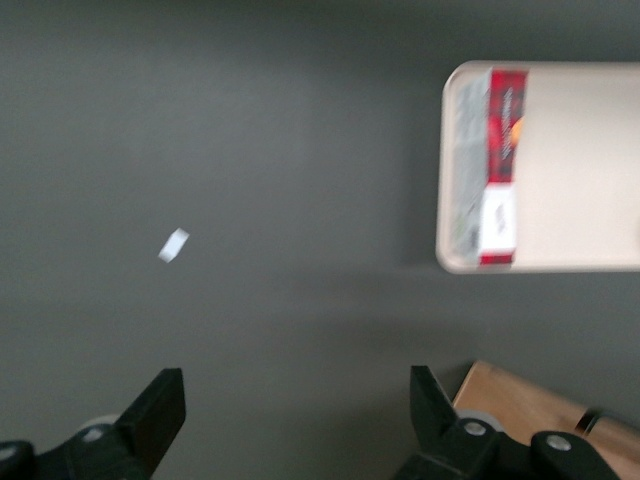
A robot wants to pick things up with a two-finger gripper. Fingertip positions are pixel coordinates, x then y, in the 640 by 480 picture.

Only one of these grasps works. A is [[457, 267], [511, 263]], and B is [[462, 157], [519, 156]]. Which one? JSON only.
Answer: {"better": "B", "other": "off_balance"}

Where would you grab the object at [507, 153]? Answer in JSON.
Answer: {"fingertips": [[463, 161], [516, 172]]}

